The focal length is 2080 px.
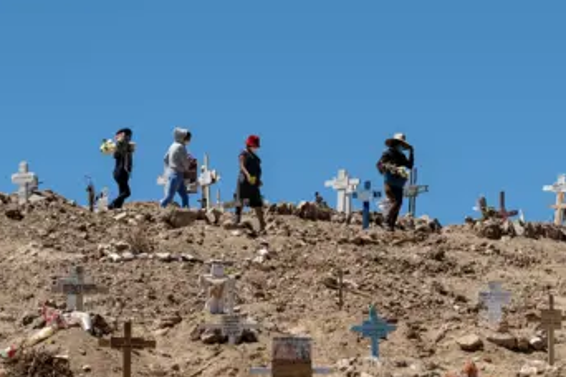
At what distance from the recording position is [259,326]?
1240 inches

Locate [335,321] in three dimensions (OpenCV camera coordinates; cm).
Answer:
(80, 205, 3201)

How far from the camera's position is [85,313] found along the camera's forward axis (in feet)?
104

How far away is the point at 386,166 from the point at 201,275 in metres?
6.90

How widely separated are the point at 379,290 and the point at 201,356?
17.5ft

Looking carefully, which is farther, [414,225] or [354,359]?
[414,225]

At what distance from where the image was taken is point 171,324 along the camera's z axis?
32110 millimetres

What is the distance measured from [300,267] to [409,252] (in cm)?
350

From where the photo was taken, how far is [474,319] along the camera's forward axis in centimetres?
3328

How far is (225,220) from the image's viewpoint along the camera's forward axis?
40.5m

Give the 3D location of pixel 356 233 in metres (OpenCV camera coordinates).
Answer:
(1.42, 0.88, 40.22)

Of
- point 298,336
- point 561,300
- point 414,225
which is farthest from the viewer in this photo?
point 414,225

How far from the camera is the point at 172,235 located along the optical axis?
3869 centimetres

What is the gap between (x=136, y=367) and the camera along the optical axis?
97.3 feet

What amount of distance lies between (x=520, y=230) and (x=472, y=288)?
785cm

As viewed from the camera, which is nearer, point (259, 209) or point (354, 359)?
point (354, 359)

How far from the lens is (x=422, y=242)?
40.3m

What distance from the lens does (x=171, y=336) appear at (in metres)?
31.5

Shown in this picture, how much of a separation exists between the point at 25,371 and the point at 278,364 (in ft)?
11.7

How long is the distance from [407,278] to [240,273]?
2.99 meters

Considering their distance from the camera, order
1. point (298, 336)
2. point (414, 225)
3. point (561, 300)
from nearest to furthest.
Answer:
point (298, 336) → point (561, 300) → point (414, 225)

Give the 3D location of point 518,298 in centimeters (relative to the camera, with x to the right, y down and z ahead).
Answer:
(399, 186, 3526)

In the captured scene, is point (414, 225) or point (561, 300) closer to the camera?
point (561, 300)
